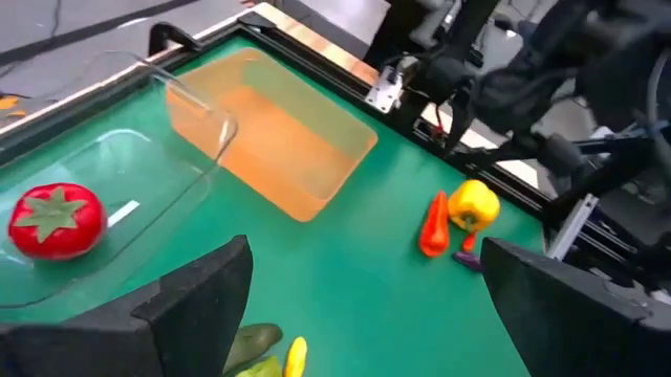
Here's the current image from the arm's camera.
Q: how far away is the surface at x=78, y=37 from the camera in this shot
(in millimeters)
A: approximately 1677mm
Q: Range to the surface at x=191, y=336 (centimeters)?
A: approximately 7.1cm
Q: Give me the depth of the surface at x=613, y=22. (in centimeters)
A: approximately 27.4cm
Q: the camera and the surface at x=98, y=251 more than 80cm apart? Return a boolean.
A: false
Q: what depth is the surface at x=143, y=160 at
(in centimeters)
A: approximately 41.5cm
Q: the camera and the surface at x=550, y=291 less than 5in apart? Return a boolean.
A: true
